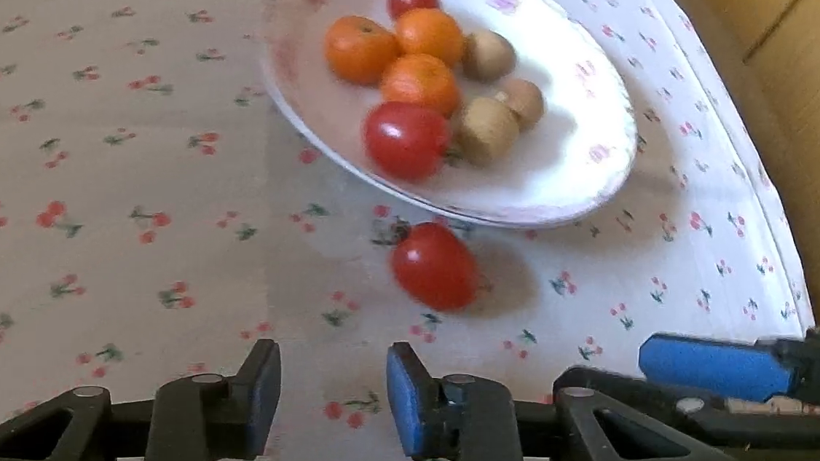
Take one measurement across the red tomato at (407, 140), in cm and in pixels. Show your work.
Physical size ~ 3.3 cm
Edge pixels: (363, 127), (444, 152)
Apparent size = sqrt((444 - 363)**2 + (152 - 127)**2) = 85 px
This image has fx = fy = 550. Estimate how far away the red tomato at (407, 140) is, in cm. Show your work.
Distance from the camera = focal length * physical size / apparent size = 550 * 3.3 / 85 = 21.4 cm
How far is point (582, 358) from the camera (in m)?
0.207
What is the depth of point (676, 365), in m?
0.151
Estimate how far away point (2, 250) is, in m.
0.179
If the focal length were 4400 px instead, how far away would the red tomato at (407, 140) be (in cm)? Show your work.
Distance from the camera = focal length * physical size / apparent size = 4400 * 3.3 / 85 = 170.8 cm
